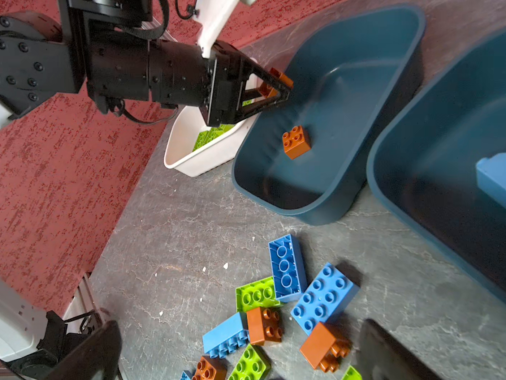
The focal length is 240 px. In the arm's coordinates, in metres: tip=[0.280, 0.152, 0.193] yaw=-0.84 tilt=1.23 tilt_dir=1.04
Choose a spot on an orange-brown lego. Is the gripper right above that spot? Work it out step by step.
Orange-brown lego: pixel (285, 78)
Spot straight below the gripper: (373, 366)
Error right in the picture ≈ 0.021 m (measured in the arm's xy plane; from this camera angle, the point appears left of the landing spot)
Error up in the picture ≈ 0.255 m
Picture right, in the arm's axes = (cos(yaw), sin(yaw)) = (cos(-0.84), sin(-0.84)) = (0.667, -0.745)
Picture up, in the arm's axes = (-sin(yaw), cos(yaw)) = (0.745, 0.667)
Move = error right × picture right + error up × picture up = 0.021 × (0.667, -0.745) + 0.255 × (0.745, 0.667) = (0.204, 0.154) m
Goal = tip + move = (0.280, 0.152) + (0.204, 0.154) = (0.484, 0.306) m
Distance to move = √(0.204² + 0.154²) = 0.256 m
Lined up (within 0.02 m)? 0.256 ≥ 0.02, so no
